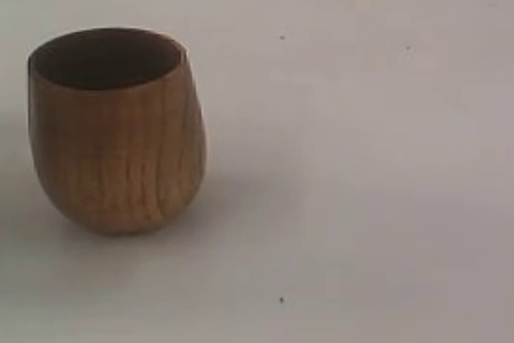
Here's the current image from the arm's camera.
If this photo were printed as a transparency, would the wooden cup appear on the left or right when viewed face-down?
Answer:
Right.
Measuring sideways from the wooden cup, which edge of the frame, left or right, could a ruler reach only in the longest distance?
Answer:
Right.
